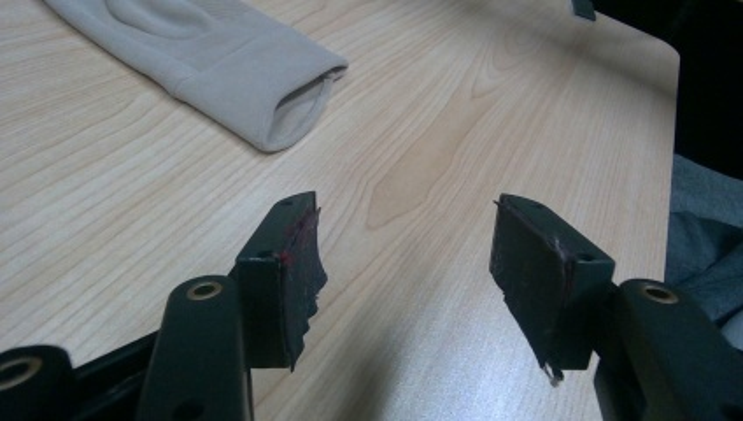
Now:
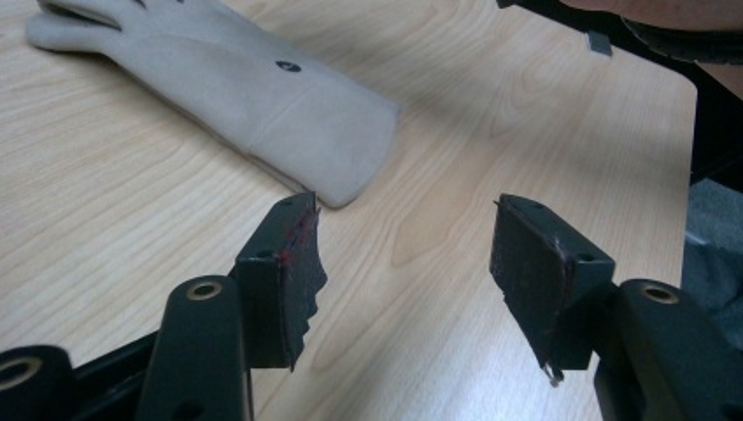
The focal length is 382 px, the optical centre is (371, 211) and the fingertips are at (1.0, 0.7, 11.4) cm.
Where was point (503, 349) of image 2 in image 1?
[486, 314]
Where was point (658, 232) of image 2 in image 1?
[643, 194]
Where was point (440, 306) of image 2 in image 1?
[419, 270]
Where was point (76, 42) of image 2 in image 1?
out of view
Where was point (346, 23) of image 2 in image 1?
out of view
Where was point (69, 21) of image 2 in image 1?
out of view
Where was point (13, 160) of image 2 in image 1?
out of view
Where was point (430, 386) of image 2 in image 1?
[408, 353]
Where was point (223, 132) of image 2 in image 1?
[173, 90]
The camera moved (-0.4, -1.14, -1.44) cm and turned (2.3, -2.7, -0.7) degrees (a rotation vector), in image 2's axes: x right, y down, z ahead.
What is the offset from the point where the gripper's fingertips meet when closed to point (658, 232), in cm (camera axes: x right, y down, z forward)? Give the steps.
In image 1: (643, 194)
Lens distortion: small
With the camera's turn undone = (643, 194) rotated by (-2.3, 2.7, 0.7) degrees = (671, 213)
Shift in y = 213 − 232 = -19 px
Pixels from centre = 213 − 211 = 2 px
Depth = (focal length × move down − pixels from centre × move ahead) ÷ shift = (382 × (-1.14) − 2 × (-1.44)) ÷ (-19) = (-435.48 − (-2.88)) ÷ (-19) = -432.6 ÷ (-19) = 22.8 cm
Right of the camera ≈ 17.3 cm
Down from the camera ≈ 1.3 cm
Offset = (right, down, depth) − fingertips = (17.3, 1.3, 22.8) − (1.0, 0.7, 11.4) = (16.3, 0.6, 11.4) cm
Between the fingers? no
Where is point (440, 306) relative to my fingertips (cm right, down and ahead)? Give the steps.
In image 1: (419, 270)
Lens distortion: small
With the camera's turn undone = (419, 270) rotated by (-2.3, 2.7, 0.7) degrees = (437, 287)
Shift in y = 287 − 306 = -19 px
Pixels from centre = 287 − 211 = 76 px
Depth = (focal length × move down − pixels from centre × move ahead) ÷ shift = (382 × (-1.14) − 76 × (-1.44)) ÷ (-19) = (-435.48 − (-109.44)) ÷ (-19) = -326.04 ÷ (-19) = 17.2 cm
Right of the camera = (x − centre x) × depth ÷ focal length = (440 − 371) × 17.2 ÷ 382 = 3.1 cm
Down from the camera = (y − centre y) × depth ÷ focal length = (306 − 211) × 17.2 ÷ 382 = 4.3 cm
Offset = (right, down, depth) − fingertips = (3.1, 4.3, 17.2) − (1.0, 0.7, 11.4) = (2.1, 3.6, 5.8) cm
Between the fingers? no
